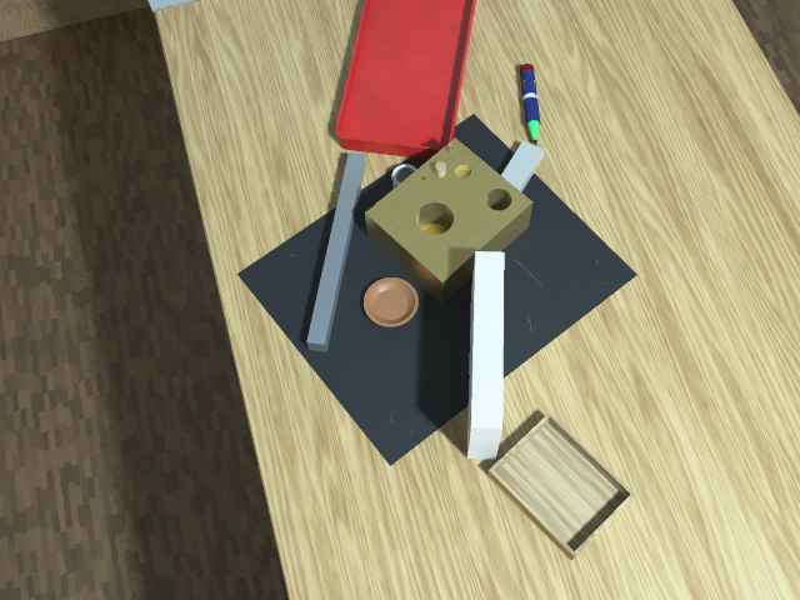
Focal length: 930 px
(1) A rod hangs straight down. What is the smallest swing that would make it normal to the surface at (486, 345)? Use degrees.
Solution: 0
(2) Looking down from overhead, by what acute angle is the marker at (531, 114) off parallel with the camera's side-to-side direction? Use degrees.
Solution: 88
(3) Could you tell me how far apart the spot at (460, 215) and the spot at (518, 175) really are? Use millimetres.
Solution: 110
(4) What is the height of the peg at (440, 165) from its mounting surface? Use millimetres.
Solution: 14
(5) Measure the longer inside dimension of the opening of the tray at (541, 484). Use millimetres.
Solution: 110
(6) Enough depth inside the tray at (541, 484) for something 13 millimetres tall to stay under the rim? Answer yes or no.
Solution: yes
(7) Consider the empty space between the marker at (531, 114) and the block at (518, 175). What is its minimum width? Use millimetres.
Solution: 5
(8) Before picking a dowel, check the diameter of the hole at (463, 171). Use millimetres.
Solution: 17
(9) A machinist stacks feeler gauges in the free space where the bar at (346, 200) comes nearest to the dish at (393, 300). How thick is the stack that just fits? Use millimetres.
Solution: 30
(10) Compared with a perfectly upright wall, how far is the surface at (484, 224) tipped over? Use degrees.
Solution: 90
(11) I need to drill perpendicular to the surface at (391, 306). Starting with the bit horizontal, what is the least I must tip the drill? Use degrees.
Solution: 90
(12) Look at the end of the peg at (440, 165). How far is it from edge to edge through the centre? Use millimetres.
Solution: 12
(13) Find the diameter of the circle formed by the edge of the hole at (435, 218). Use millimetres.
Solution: 41
